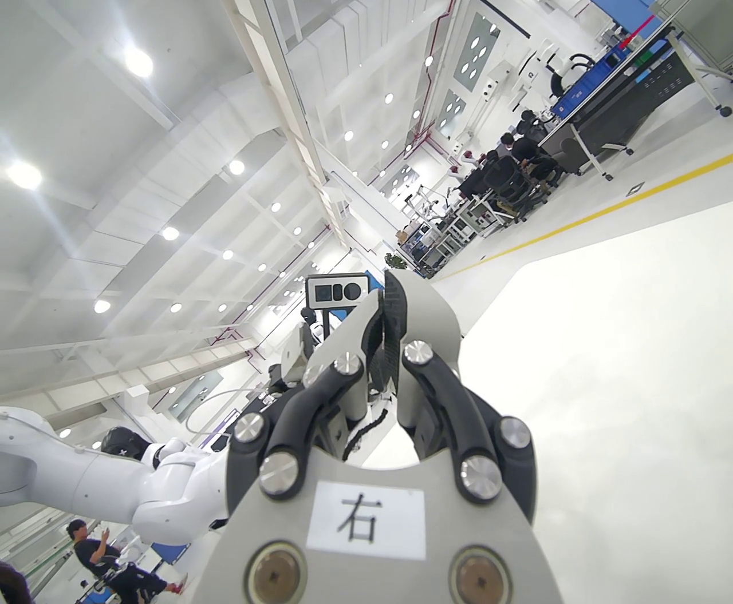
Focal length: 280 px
Q: What's nearer the camera in this picture, the surface at (x=270, y=243) or the surface at (x=597, y=195)?
A: surface at (x=597, y=195)
Q: Depth of the surface at (x=128, y=406) from the viewer? In metres, please. Roughly is fine.
A: 4.3
Q: what is distance of the surface at (x=603, y=177) to the camera
In metres, please. Roughly is fine.
A: 2.7
Q: Using depth, how far is the surface at (x=270, y=243) from the surface at (x=524, y=487)? In metres, please. Roughly is fine.
A: 6.2
Q: Estimate how far the surface at (x=128, y=406) lies from the surface at (x=597, y=195) in the physical scene. In metres, please. Roughly is fine.
A: 7.1
Q: How far does the camera sit from the surface at (x=551, y=320)? In metres, please. Roughly is fine.
A: 0.4
Q: Can you estimate how far the surface at (x=551, y=320) is from the surface at (x=603, y=177)? In metres, please. Roughly is fine.
A: 3.4
Q: Which object has the greater depth, the surface at (x=524, y=487) or the surface at (x=407, y=444)?
A: surface at (x=407, y=444)
